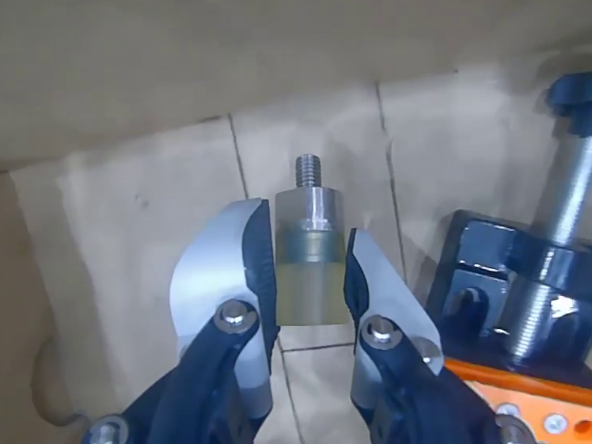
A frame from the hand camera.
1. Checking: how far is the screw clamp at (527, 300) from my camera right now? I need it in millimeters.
I'd say 131 millimeters.
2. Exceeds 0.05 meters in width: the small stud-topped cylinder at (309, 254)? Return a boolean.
False
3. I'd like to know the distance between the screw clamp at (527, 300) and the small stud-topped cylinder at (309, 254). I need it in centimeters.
Close to 7.9 centimeters.
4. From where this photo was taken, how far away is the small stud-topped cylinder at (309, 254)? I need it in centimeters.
I'd say 12.0 centimeters.
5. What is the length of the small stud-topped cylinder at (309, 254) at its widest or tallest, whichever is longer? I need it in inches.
Around 2.2 inches, longest side.
